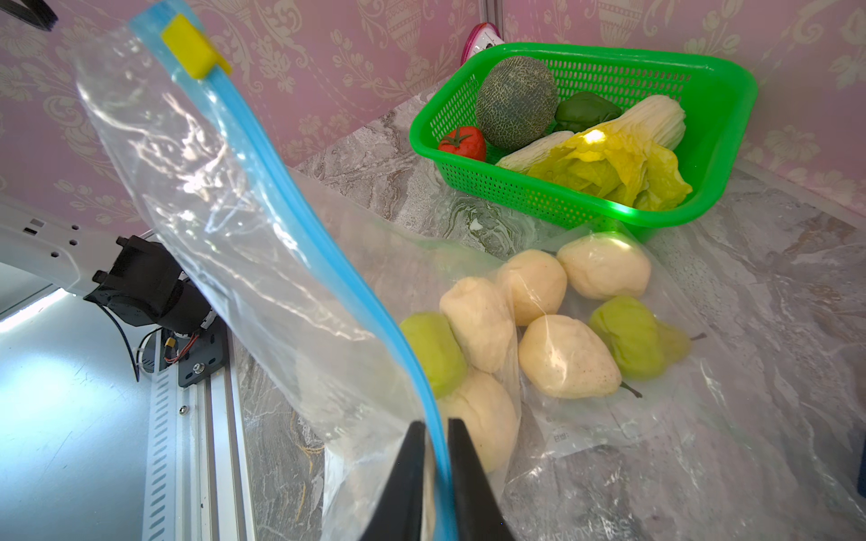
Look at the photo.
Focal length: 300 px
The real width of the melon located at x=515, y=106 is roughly 11.0cm.
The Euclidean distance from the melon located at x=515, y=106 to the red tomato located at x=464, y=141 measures 8.1cm.
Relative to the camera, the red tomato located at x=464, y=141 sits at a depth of 45.0cm.
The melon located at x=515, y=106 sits 41.6cm from the camera.
